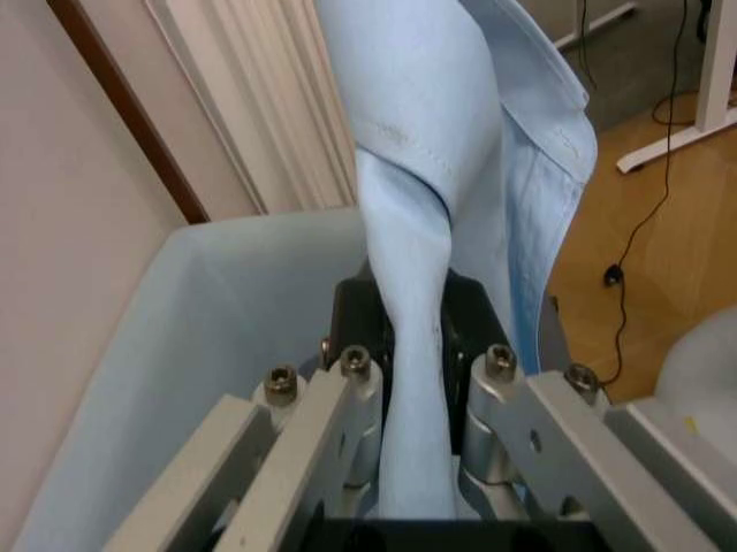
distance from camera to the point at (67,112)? 65.0 centimeters
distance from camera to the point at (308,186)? 132.6 centimeters
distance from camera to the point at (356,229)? 74.3 centimeters
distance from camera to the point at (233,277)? 79.7 centimeters
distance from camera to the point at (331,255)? 76.9 centimeters
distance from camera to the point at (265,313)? 83.3 centimeters
